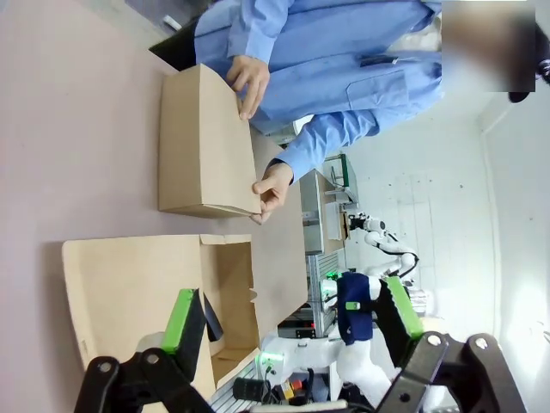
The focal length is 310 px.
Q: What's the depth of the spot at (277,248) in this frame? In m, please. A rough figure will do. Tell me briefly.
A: The spot at (277,248) has a depth from the camera of 0.96m.
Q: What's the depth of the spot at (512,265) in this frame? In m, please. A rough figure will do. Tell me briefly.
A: The spot at (512,265) has a depth from the camera of 2.76m.
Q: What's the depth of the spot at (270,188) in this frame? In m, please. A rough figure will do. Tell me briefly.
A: The spot at (270,188) has a depth from the camera of 0.65m.
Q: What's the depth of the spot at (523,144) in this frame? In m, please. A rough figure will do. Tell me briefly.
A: The spot at (523,144) has a depth from the camera of 2.45m.
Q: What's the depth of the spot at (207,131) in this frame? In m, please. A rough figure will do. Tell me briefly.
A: The spot at (207,131) has a depth from the camera of 0.48m.
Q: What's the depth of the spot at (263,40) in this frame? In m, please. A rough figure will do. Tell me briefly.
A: The spot at (263,40) has a depth from the camera of 0.57m.
